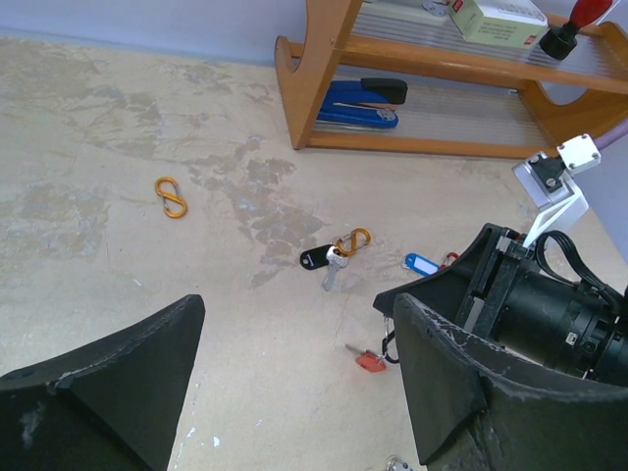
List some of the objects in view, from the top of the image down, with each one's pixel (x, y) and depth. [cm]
- white green box: [497, 23], 43.2 cm
- wooden shelf: [587, 91], 60.6 cm
- blue stapler: [364, 102], 51.5 cm
- wooden shelf: [484, 120], 65.1 cm
- black key tag: [314, 258], 41.8 cm
- silver key: [337, 261], 42.3 cm
- red key: [369, 360], 36.5 cm

